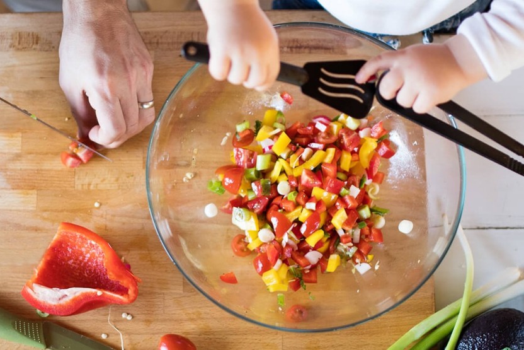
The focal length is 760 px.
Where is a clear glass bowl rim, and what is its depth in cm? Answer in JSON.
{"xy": [276, 326], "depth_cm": 62.9}
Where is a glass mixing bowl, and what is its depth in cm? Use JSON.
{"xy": [208, 238], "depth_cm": 67.8}
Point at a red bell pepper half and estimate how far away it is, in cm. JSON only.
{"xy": [79, 274], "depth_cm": 67.8}
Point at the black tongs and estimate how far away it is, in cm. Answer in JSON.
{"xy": [361, 103], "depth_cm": 56.2}
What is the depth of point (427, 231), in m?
0.665
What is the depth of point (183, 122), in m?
0.682
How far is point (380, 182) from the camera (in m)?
0.671
